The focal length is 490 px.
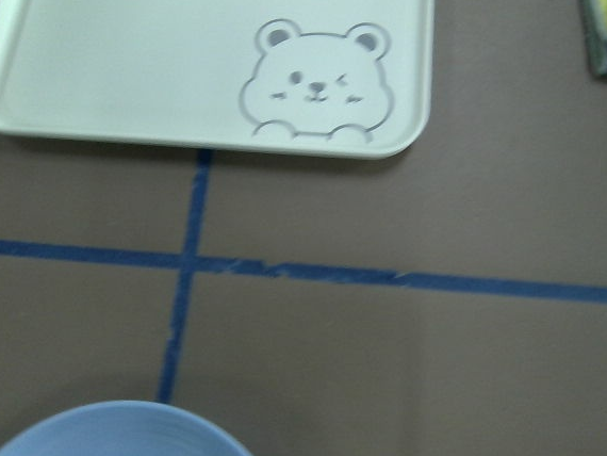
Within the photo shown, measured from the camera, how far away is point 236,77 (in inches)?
13.26

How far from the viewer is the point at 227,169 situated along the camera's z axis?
1.058ft

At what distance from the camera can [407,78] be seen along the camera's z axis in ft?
1.08

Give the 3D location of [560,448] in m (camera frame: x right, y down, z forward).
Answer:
(0.144, 0.123, 0.272)

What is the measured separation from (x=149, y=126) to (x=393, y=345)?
21.2 cm

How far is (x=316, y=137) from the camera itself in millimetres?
323

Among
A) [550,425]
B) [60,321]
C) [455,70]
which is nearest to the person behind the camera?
[550,425]

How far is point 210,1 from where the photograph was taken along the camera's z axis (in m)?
0.35

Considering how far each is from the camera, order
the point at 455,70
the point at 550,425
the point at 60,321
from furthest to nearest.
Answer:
1. the point at 455,70
2. the point at 60,321
3. the point at 550,425

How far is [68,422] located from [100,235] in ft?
0.36

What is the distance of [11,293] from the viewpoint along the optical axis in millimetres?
311

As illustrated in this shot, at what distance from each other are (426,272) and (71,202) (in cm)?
23.1

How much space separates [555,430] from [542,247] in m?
0.10

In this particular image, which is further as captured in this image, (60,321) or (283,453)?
(60,321)

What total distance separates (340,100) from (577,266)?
182mm

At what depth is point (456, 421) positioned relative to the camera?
278mm

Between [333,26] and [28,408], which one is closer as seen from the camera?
[28,408]

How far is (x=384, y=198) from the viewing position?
0.31m

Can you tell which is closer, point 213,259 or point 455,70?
point 213,259

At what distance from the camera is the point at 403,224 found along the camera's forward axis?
12.12 inches

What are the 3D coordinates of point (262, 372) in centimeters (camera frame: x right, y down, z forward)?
(-2.4, 8.5, 29.0)

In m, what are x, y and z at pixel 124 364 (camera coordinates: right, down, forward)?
(-0.107, 0.082, 0.297)

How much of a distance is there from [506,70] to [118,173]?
268 millimetres
